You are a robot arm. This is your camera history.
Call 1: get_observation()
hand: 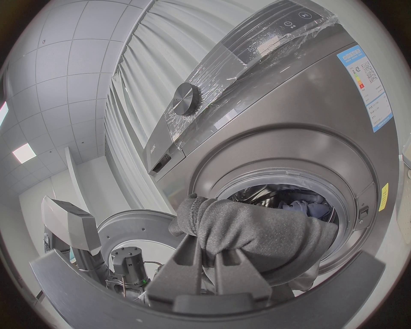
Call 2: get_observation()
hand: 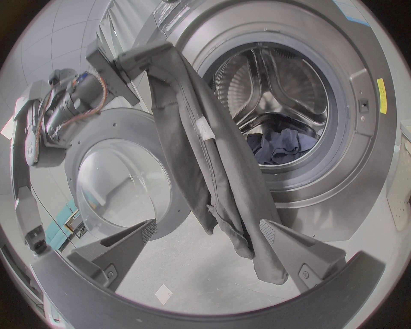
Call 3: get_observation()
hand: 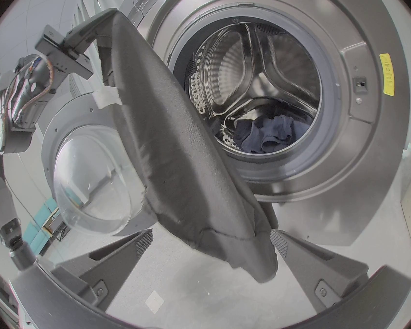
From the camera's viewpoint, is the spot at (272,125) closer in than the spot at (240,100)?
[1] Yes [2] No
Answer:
1
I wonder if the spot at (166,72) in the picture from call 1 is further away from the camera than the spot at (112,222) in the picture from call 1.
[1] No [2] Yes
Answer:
2
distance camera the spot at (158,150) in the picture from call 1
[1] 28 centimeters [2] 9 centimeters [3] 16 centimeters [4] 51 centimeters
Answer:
1
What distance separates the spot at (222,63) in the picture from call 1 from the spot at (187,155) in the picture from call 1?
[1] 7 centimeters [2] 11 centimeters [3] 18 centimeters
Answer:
3
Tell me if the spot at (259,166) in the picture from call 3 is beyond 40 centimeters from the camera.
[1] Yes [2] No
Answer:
2
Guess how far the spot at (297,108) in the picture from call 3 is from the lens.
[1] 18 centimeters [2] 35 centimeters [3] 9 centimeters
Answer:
2
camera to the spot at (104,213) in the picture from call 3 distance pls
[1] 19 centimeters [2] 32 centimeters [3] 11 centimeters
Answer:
2
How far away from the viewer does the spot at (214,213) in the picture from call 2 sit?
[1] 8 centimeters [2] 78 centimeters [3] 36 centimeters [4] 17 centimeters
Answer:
4
